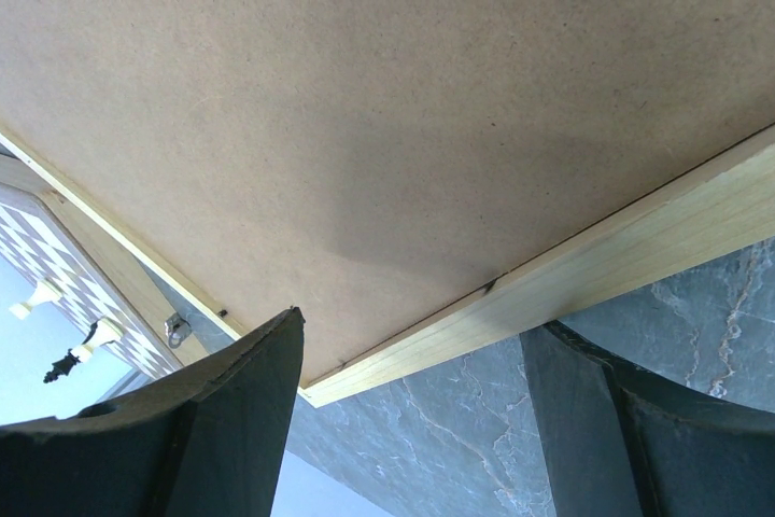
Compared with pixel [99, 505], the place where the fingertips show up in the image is higher.
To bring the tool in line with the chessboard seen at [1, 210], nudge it left.
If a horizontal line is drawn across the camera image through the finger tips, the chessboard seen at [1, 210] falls above it.
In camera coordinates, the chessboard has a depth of 34.1 centimetres.
